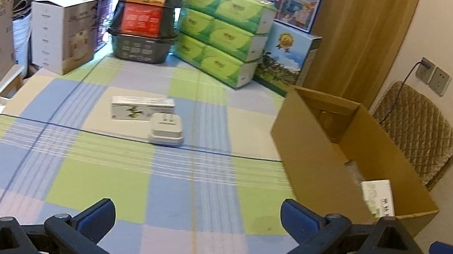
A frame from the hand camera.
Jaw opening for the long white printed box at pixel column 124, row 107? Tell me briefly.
4.5 cm, roughly.

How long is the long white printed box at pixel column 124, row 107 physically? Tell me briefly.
Roughly 12.3 cm at its longest.

